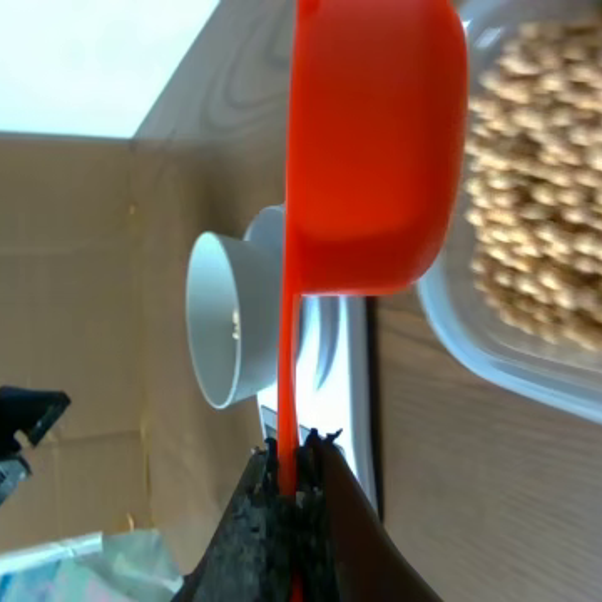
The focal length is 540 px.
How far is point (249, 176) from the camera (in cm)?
52.4
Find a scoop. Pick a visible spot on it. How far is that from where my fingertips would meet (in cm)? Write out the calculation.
Where the fingertips would meet: pixel (279, 497), depth ≈ 9.5 cm
Scoop: pixel (380, 52), depth ≈ 9.0 cm
Ahead = object depth - fingertip depth = 9.0 - 9.5 = -0.5 cm
Right of the fingertips ≈ 1.7 cm
Down from the fingertips ≈ -7.6 cm
Distance = √(ahead² + right² + down²) = √((-0.5)² + 1.7² + (-7.6)²) = 7.8 cm
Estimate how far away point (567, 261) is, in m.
0.158
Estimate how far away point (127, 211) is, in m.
1.139
